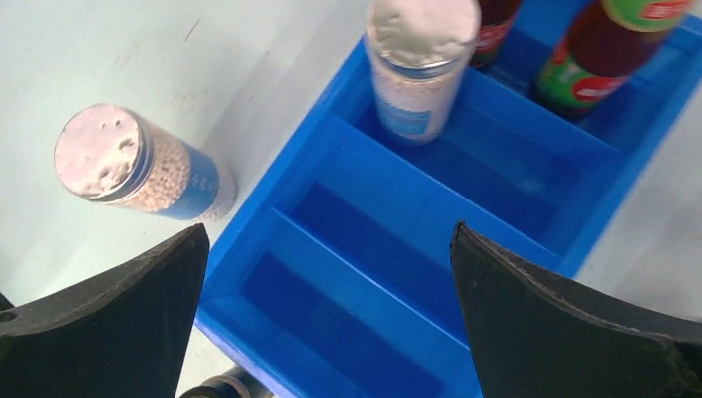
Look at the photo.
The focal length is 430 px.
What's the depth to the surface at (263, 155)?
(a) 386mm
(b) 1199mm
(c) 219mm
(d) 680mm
a
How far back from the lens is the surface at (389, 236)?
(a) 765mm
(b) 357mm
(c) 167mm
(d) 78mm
b
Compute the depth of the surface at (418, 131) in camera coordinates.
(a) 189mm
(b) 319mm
b
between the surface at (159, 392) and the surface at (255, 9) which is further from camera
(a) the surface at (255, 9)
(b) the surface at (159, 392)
a
